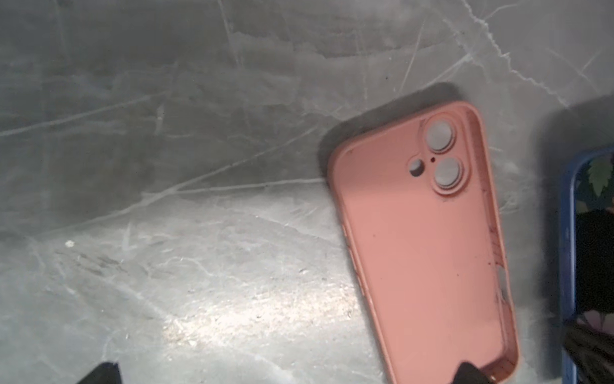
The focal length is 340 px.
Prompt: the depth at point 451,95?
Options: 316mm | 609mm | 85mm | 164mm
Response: 164mm

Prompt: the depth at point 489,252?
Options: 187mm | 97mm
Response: 187mm

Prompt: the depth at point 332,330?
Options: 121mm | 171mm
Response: 171mm

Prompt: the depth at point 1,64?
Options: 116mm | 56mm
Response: 116mm

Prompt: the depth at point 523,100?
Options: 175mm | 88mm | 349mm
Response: 175mm

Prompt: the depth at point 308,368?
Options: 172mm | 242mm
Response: 172mm

